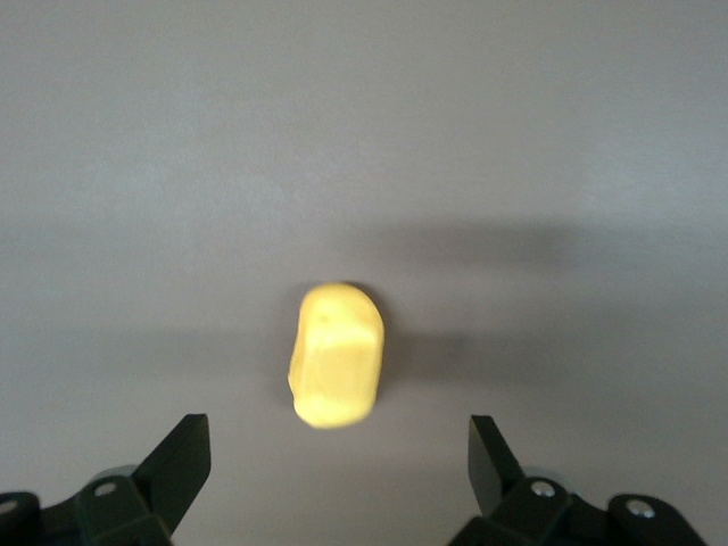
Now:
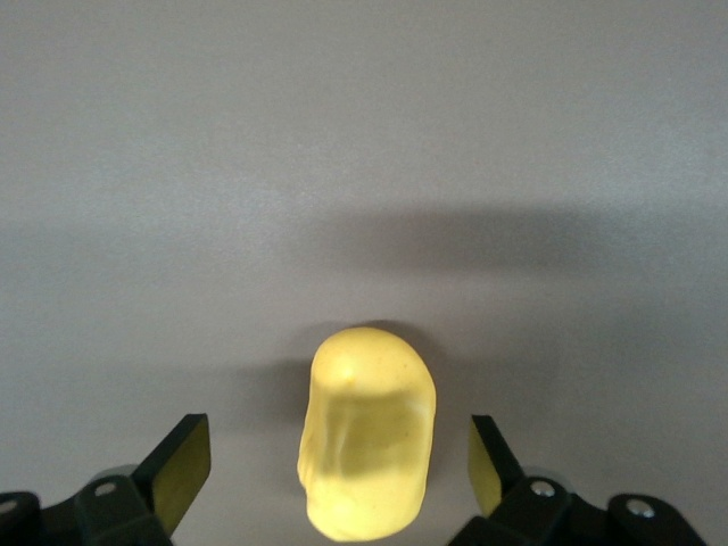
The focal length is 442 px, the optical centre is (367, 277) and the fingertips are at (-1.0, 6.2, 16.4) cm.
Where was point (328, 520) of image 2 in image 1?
[309, 411]
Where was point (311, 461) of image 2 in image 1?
[298, 371]
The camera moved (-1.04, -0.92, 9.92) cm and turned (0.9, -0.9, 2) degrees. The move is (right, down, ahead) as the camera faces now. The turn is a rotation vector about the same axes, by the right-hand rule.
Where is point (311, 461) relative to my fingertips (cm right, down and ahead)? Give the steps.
Match in image 1: (298, 371)
Lens distortion: small
Without the rotation = (298, 371) rotated by (-0.9, 0.9, -2) degrees = (308, 380)
Parallax in y = 380 - 461 = -81 px
Pixels from centre = 380 - 277 = 103 px
Depth = (focal length * move down - pixels from centre * move ahead) / parallax = (442 * (-0.92) - 103 * 9.92) / (-81) = (-406.64 - 1021.76) / (-81) = -1428.4 / (-81) = 17.6 cm
Right of the camera = (x - centre x) * depth / focal length = (311 - 367) * 17.6 / 442 = -2.2 cm
Down from the camera = (y - centre y) * depth / focal length = (461 - 277) * 17.6 / 442 = 7.3 cm
From the fingertips = (right, down, depth) - fingertips = (-2.2, 7.3, 17.6) - (-1.0, 6.2, 16.4) = (-1.2, 1.1, 1.2) cm
Would closing now pinch that exact spot? maybe
